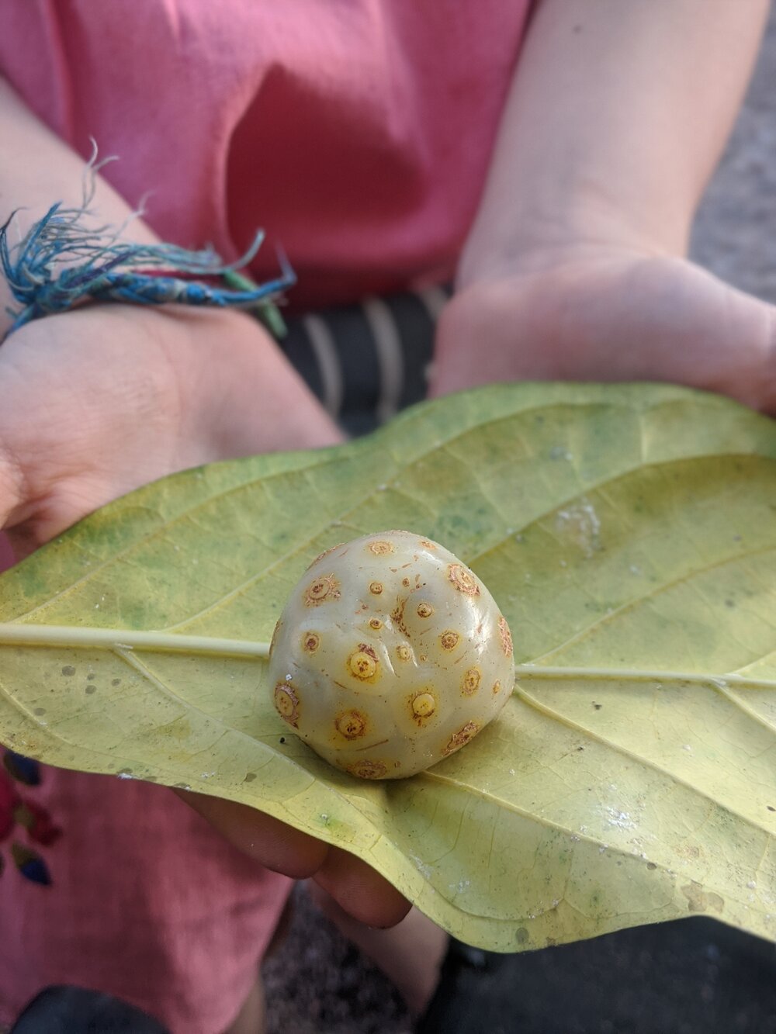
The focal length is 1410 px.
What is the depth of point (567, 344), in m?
0.378
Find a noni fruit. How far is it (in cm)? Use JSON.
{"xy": [389, 655], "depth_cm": 28.3}
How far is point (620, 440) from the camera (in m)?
0.345
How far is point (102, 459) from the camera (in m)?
0.323
